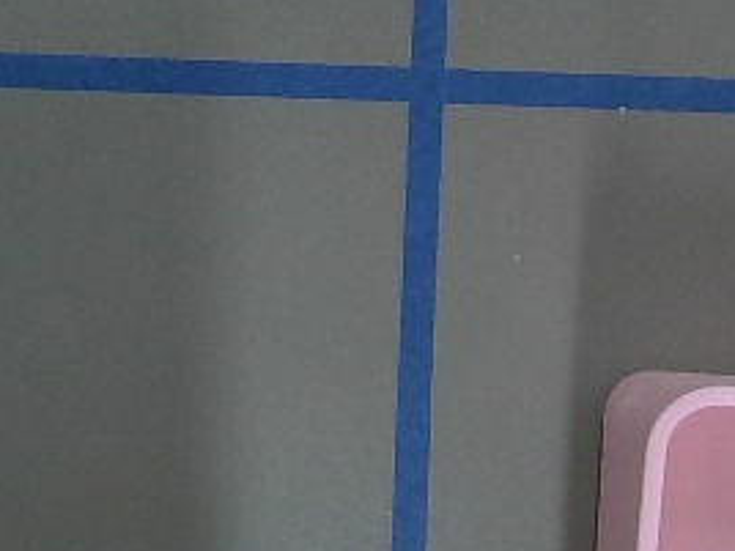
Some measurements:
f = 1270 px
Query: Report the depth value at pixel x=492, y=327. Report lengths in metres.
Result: 0.368 m.
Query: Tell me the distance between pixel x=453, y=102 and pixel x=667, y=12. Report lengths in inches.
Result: 2.6 in.
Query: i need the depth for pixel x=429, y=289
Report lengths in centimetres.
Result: 36.8 cm.
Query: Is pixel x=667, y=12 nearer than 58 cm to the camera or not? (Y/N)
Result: Y.
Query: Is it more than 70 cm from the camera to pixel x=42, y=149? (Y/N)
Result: N.
